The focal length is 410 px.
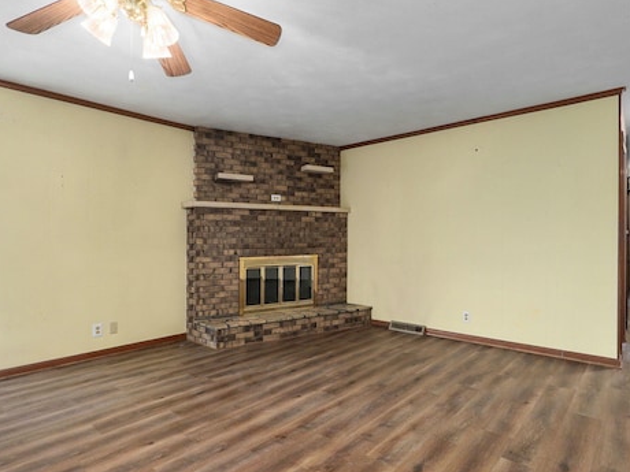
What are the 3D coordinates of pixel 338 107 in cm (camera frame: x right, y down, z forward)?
(26, -131, 417)

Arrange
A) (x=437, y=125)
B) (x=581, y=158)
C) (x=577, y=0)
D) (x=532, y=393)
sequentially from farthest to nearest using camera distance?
1. (x=437, y=125)
2. (x=581, y=158)
3. (x=532, y=393)
4. (x=577, y=0)

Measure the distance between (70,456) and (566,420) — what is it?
297 cm

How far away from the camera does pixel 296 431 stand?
96.4 inches

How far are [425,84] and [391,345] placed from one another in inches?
106

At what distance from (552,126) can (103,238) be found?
15.1ft

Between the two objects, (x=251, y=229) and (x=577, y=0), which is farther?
(x=251, y=229)

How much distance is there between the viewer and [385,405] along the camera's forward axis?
2797 millimetres

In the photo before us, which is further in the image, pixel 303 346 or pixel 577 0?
pixel 303 346

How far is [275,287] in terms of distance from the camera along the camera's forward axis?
5308 millimetres

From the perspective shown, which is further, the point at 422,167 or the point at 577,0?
the point at 422,167

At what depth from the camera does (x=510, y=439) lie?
2.27 meters

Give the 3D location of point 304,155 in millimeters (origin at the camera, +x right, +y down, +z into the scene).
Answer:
(-127, -1108, 5646)

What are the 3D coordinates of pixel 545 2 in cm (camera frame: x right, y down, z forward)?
(130, -131, 226)

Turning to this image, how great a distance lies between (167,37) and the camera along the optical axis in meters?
2.25

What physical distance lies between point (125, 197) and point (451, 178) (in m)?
3.61

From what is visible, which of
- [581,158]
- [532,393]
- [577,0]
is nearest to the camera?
[577,0]

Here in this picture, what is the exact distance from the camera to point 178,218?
4766mm

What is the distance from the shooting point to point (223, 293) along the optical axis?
4.89 m

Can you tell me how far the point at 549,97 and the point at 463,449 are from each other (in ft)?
10.7

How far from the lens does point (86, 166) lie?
4.09 m

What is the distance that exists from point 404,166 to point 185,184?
270 centimetres

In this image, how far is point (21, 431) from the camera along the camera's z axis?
2552mm
